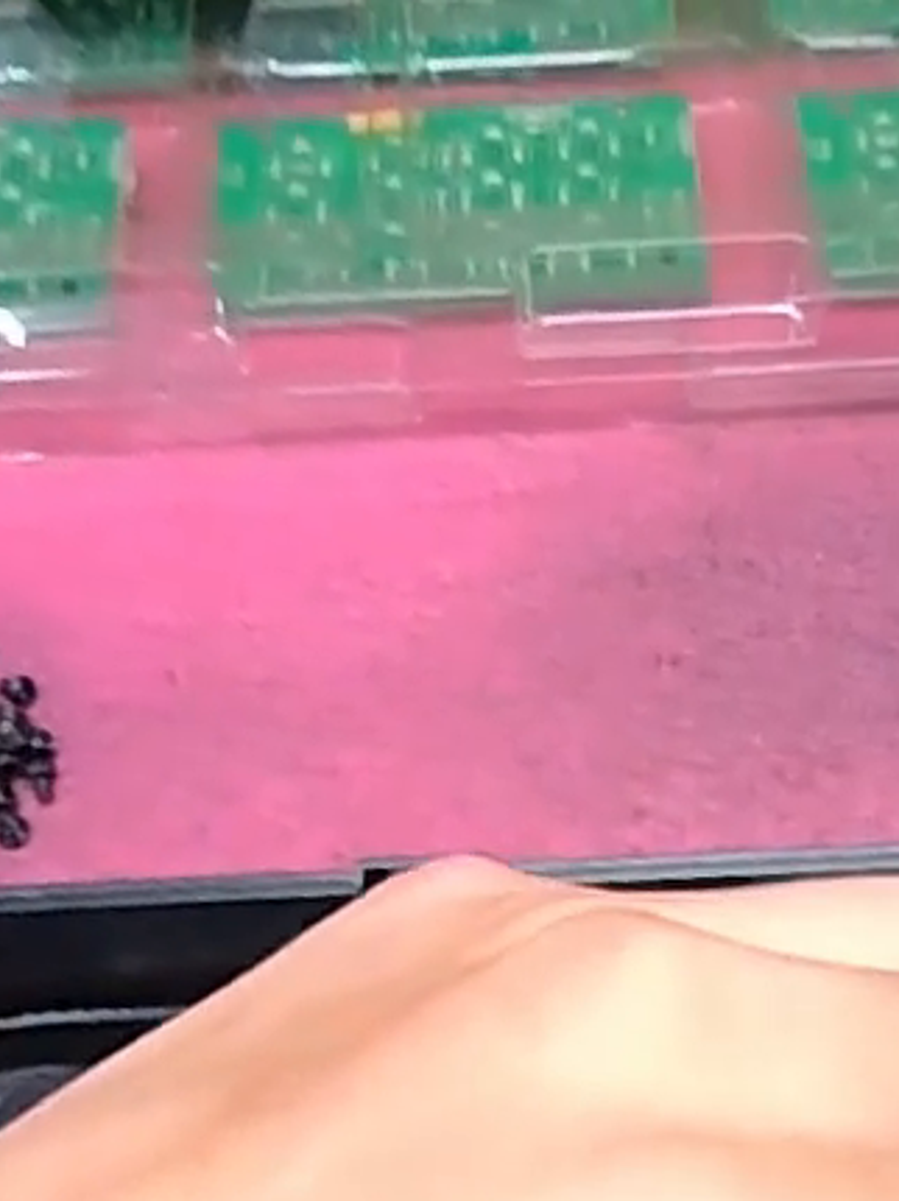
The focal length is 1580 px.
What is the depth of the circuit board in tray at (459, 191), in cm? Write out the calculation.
Opposite edges: (214, 214), (698, 198)
True span: about 9.4 cm
Span in the image = sqrt((698 - 214)^2 + (214 - 198)^2) = 484 px
Distance = focal length * true span / span in the image = 1580 * 9.4 / 484 = 30.7 cm
